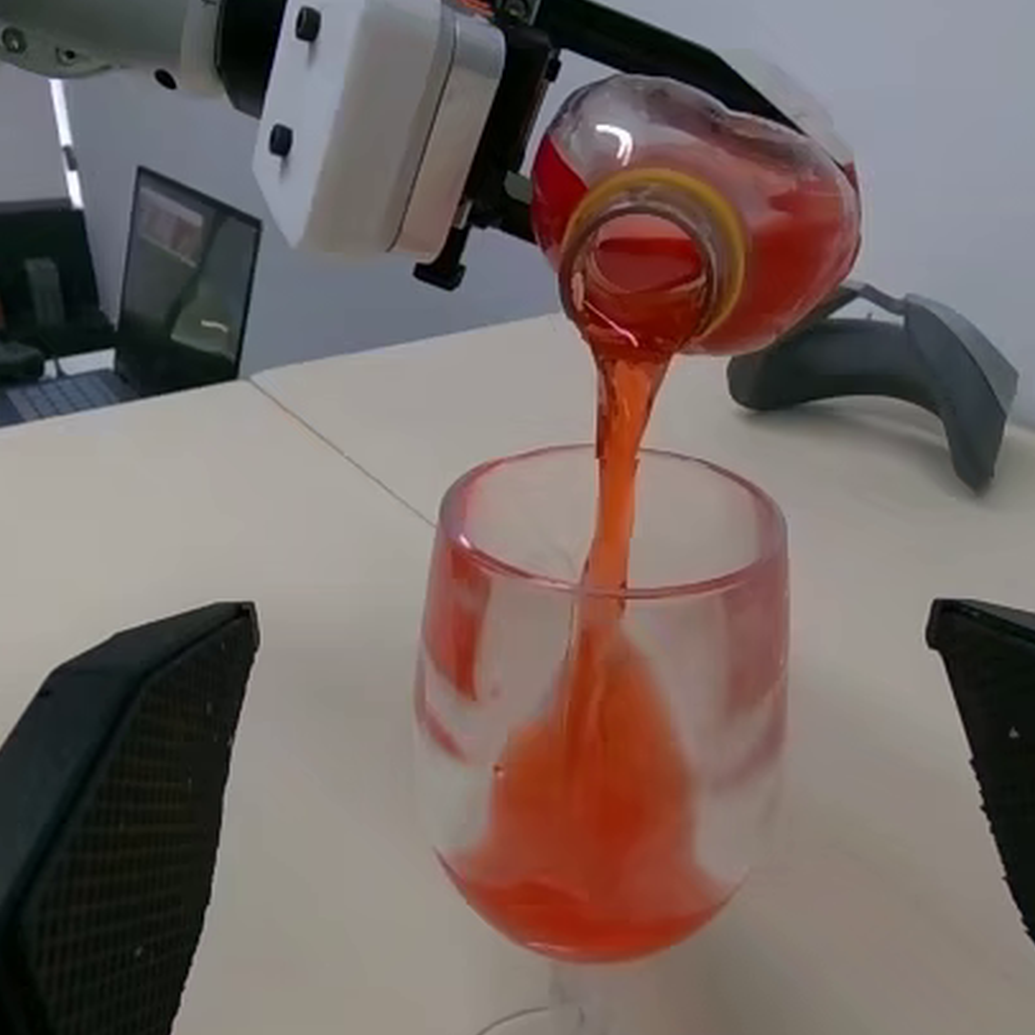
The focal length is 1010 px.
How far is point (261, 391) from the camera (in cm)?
67.0
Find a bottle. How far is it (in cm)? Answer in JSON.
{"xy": [697, 225], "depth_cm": 16.2}
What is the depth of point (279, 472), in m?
0.56
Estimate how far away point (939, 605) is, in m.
0.10
